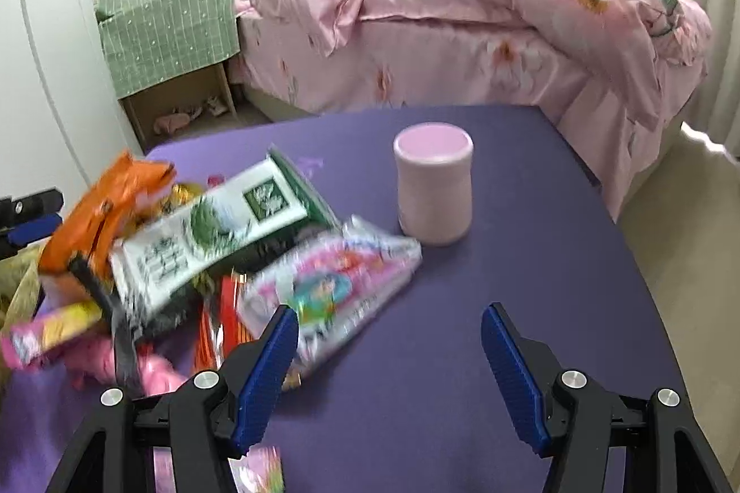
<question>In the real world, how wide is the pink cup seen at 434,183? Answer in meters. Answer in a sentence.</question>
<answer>The true width of the pink cup seen at 434,183 is 0.048 m.</answer>
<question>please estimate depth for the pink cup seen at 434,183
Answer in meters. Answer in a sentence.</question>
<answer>The camera sees the pink cup seen at 434,183 at a depth of 0.207 m.</answer>
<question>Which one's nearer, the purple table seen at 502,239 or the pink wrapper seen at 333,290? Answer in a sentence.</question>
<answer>Comparing the purple table seen at 502,239 with the pink wrapper seen at 333,290, the nearer to the camera is the pink wrapper.</answer>
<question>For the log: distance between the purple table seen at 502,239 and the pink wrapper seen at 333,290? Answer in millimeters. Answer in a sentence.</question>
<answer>The purple table seen at 502,239 and the pink wrapper seen at 333,290 are 123 mm apart.</answer>
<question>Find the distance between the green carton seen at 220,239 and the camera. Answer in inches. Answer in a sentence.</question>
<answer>The green carton seen at 220,239 lies at roughly 8.5 in from the camera.</answer>
